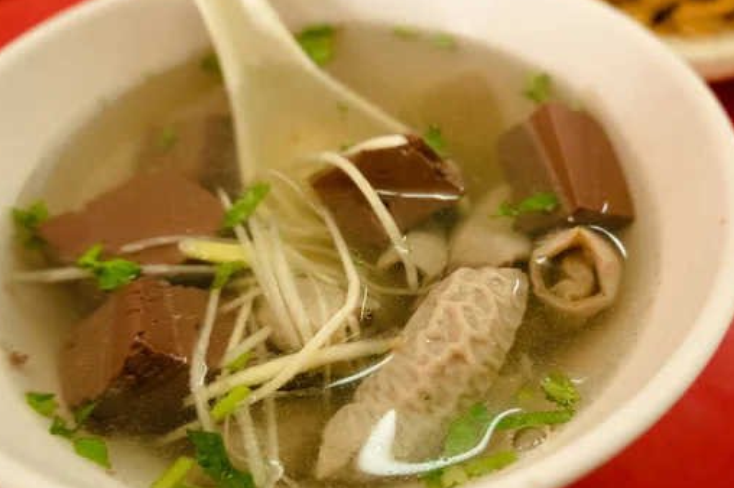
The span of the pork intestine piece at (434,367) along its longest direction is 2.0 inches.
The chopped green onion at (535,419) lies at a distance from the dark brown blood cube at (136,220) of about 3.4 inches.
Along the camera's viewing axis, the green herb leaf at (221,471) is 6.7 inches out.
